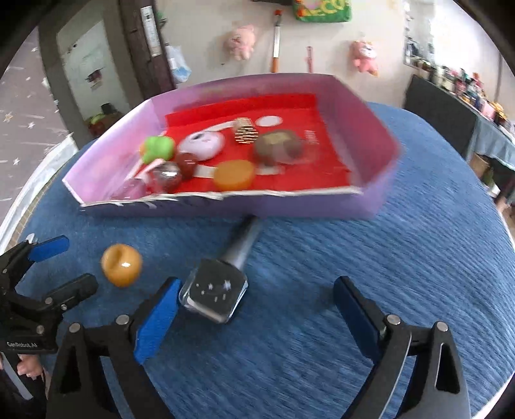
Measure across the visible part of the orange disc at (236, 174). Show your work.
Physical size ≈ 3.6 cm
Endpoints: (213, 176), (255, 174)
Apparent size = √((255 − 213)² + (176 − 174)²) = 42 px
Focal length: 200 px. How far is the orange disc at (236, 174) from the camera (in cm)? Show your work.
Depth = focal length × physical size ÷ apparent size = 200 × 3.6 ÷ 42 = 17.1 cm
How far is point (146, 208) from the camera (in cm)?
14.3
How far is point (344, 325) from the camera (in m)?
0.099
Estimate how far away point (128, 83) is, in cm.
94.7
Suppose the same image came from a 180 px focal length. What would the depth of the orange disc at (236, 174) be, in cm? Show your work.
Depth = focal length × physical size ÷ apparent size = 180 × 3.6 ÷ 42 = 15.4 cm
